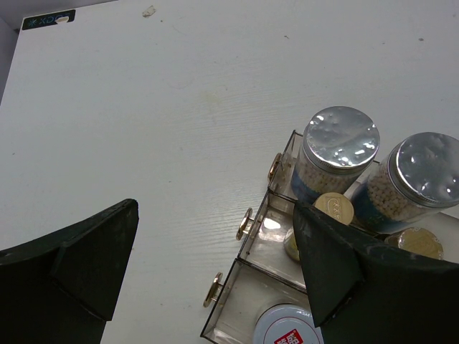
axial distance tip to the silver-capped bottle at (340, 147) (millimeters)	72
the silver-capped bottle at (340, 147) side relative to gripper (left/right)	right
